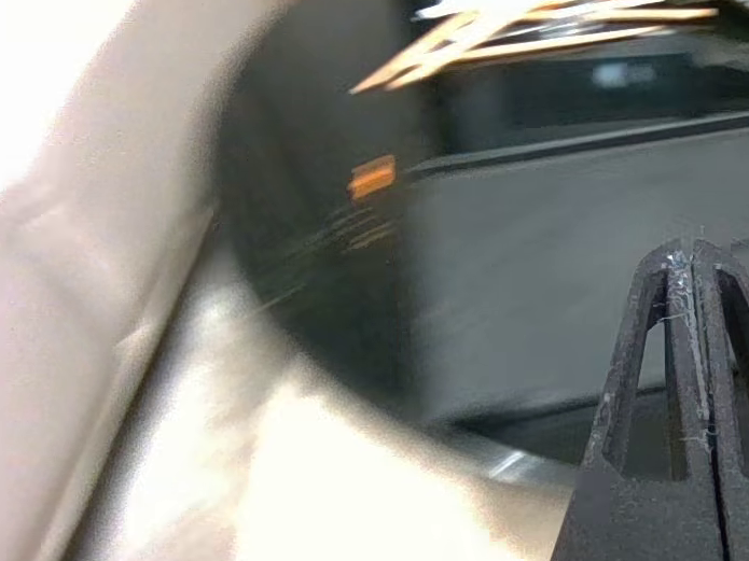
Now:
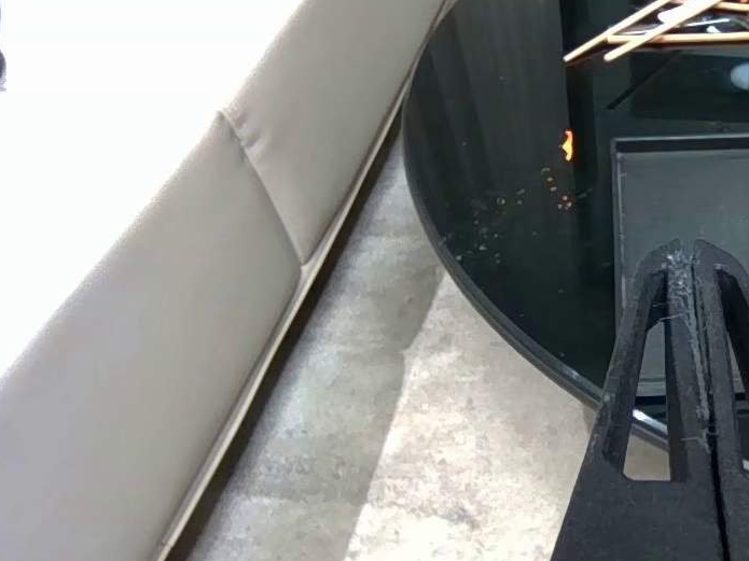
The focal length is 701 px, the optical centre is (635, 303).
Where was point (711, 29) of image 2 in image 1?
[526, 39]
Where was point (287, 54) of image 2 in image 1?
[75, 106]
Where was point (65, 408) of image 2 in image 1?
out of view
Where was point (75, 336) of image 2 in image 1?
out of view
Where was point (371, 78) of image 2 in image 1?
[188, 121]
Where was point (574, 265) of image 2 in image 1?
[391, 295]
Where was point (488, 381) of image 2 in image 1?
[357, 422]
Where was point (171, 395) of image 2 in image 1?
out of view
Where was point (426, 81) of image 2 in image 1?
[225, 121]
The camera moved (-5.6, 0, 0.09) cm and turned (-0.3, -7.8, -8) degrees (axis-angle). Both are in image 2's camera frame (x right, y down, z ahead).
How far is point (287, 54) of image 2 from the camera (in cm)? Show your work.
Same point in image 1: (75, 106)
Lens distortion: too large to triangulate
Depth by eye ≈ 80.2 cm
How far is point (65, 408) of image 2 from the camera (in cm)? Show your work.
Same point in image 1: out of view, so can't triangulate
Depth by eye ≈ 53.7 cm
